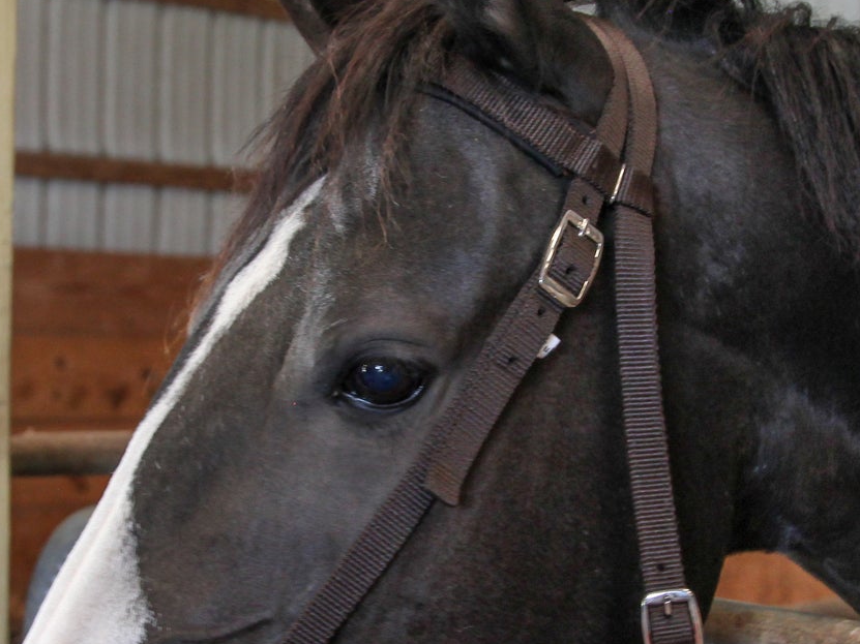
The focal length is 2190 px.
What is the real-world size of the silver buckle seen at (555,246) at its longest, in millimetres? Taking its longest dimension, the silver buckle seen at (555,246) measures about 45 mm.
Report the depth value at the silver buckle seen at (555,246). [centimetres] The silver buckle seen at (555,246) is at a depth of 106.8 cm.
